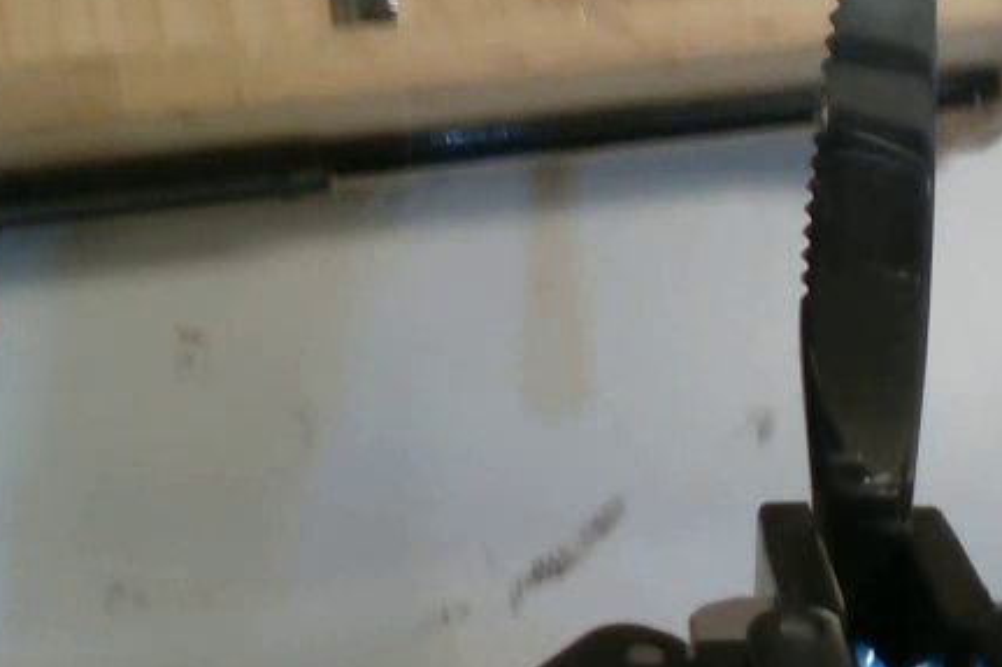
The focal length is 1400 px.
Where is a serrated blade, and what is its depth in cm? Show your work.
Position in the image: (868, 252)
Endpoints: (817, 151), (933, 156)
Size in the image = sqrt((933 - 817)^2 + (156 - 151)^2) = 116 px
True size: about 1.4 cm
Depth = focal length * true size / size in the image = 1400 * 1.4 / 116 = 16.9 cm
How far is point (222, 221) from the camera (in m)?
0.437
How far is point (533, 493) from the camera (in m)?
0.441
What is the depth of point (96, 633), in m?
0.423
